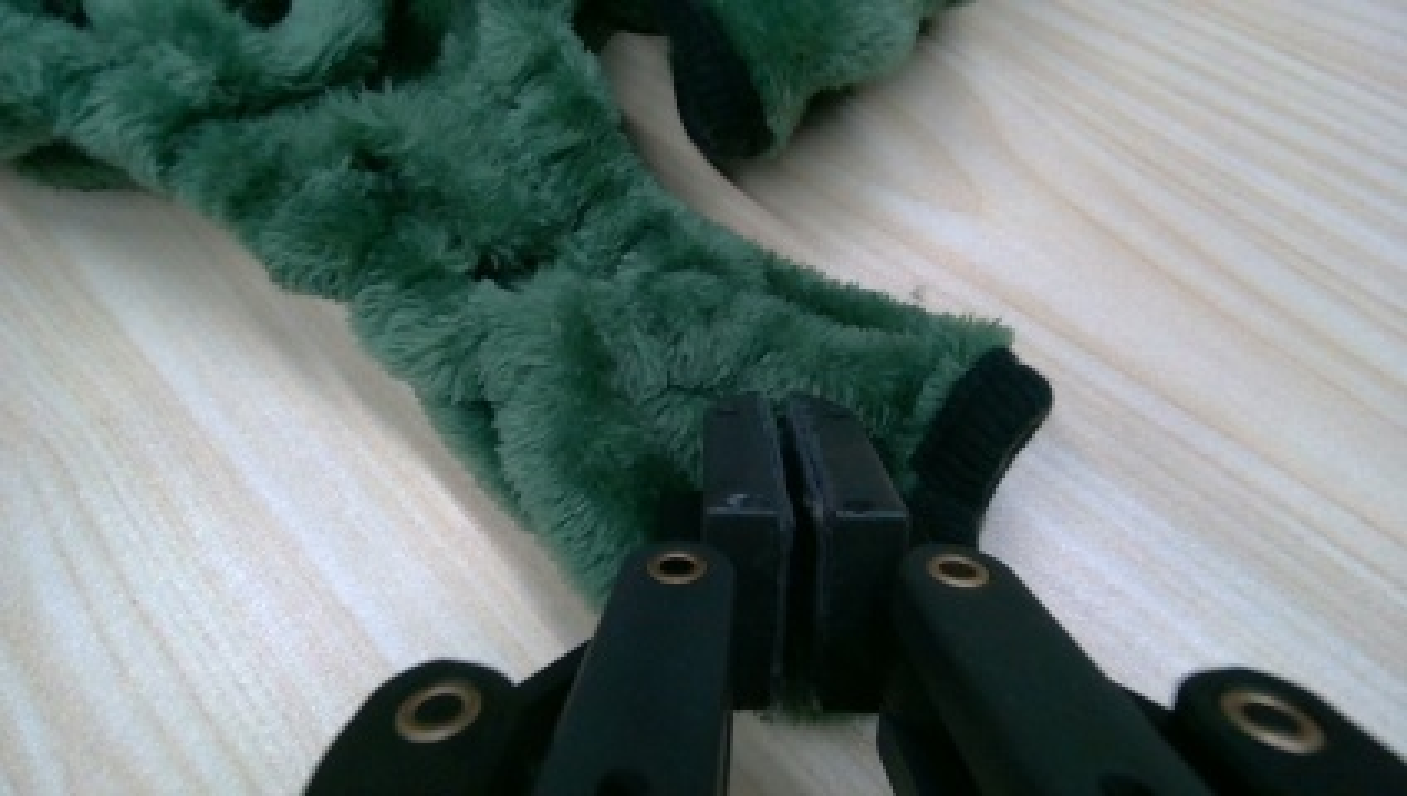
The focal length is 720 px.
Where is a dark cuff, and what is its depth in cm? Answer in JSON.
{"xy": [977, 432], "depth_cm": 9.0}
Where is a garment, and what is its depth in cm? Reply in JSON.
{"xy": [499, 263], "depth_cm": 10.9}
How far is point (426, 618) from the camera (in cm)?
11.2
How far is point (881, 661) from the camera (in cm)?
7.4
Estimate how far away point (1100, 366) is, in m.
0.128
